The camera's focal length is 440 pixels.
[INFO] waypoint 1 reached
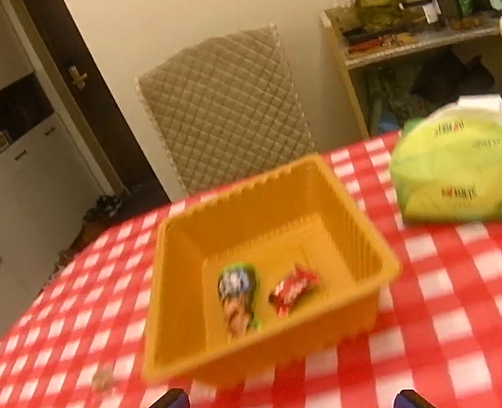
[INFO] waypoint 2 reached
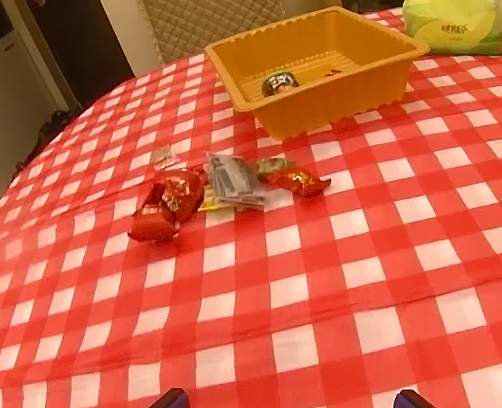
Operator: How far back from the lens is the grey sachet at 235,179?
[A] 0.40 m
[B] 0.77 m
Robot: [A] 0.40 m
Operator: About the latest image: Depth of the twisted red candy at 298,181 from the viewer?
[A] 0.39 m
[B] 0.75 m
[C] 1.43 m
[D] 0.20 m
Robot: [A] 0.39 m
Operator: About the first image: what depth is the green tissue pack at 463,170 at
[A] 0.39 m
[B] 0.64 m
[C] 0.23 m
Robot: [A] 0.39 m
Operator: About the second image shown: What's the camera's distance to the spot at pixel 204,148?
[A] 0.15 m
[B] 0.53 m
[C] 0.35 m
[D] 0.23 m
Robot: [B] 0.53 m
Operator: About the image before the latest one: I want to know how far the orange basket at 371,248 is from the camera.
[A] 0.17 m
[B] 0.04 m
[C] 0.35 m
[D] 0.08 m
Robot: [C] 0.35 m
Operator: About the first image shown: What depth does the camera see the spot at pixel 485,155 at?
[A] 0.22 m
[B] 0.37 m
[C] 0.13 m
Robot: [B] 0.37 m
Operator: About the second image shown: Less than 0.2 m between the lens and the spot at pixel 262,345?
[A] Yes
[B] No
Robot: [B] No
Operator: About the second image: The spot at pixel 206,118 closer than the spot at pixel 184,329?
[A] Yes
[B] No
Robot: [B] No
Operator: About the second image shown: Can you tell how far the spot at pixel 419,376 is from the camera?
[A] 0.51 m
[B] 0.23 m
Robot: [B] 0.23 m
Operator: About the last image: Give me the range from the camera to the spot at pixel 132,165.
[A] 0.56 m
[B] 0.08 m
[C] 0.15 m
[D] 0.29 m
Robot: [A] 0.56 m
